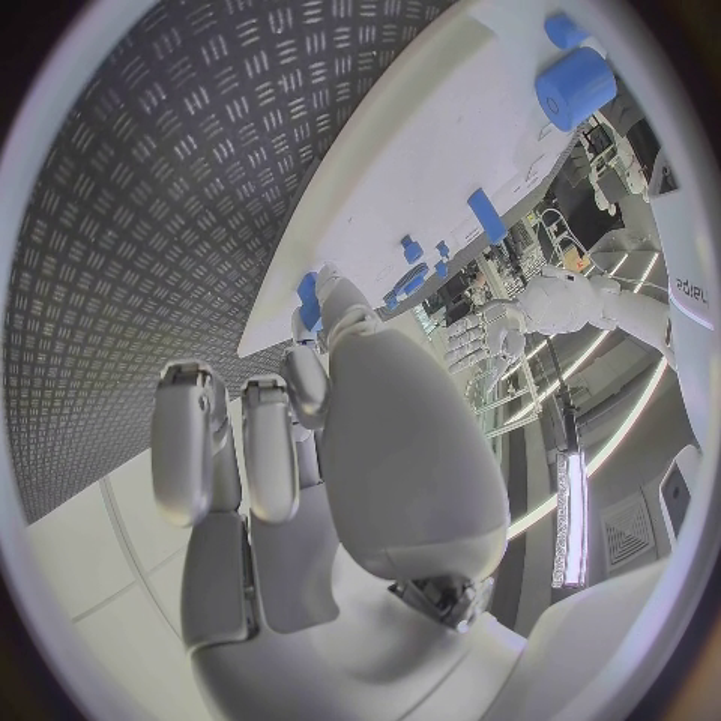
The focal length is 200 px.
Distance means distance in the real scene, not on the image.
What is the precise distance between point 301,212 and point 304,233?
0.01 metres

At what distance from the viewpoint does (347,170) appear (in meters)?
0.07

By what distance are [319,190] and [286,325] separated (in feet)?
0.39

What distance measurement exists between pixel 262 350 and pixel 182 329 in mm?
102

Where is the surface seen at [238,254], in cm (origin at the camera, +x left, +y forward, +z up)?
(5.5, 8.3, 4.1)

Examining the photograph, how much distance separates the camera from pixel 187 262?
0.213 feet

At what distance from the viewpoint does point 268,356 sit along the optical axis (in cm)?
22.1

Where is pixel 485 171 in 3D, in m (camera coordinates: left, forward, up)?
(-0.099, 0.107, 0.113)

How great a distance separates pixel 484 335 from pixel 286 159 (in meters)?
0.45

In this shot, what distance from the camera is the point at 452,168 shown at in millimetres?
86

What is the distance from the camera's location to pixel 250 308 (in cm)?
12.6

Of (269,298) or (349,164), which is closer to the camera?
(349,164)

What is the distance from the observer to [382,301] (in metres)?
0.33

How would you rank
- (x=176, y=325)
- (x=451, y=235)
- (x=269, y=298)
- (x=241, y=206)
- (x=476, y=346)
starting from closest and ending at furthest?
(x=241, y=206) < (x=176, y=325) < (x=269, y=298) < (x=451, y=235) < (x=476, y=346)

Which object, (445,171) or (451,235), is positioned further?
(451,235)

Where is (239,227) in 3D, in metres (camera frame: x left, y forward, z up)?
(0.049, 0.071, 0.046)

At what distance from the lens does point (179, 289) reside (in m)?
0.07

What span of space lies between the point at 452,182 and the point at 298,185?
0.09 meters

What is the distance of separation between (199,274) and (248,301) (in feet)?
0.14

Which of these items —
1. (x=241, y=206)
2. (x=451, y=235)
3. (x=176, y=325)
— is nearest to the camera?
(x=241, y=206)

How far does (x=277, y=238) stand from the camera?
0.09 meters

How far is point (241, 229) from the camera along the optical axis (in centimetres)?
7.2
